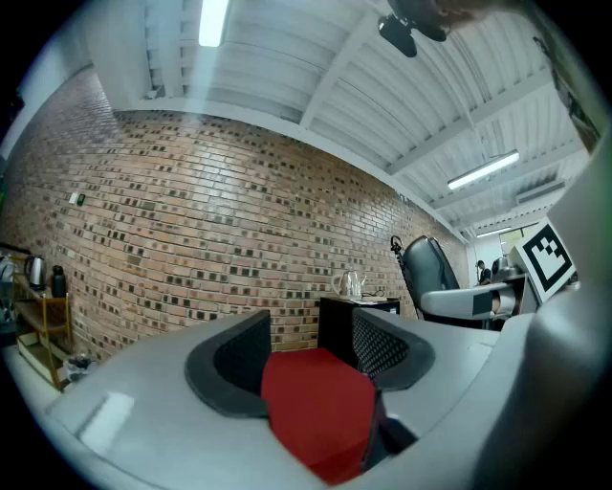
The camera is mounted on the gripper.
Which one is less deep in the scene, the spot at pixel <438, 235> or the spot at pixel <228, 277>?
spot at pixel <228, 277>
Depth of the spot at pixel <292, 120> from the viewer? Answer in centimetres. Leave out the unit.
143.6
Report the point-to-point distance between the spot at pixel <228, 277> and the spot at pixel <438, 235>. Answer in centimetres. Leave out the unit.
367.7
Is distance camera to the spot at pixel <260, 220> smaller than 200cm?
yes
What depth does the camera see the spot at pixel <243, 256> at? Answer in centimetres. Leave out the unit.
86.0
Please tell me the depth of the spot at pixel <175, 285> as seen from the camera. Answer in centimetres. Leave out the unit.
65.0
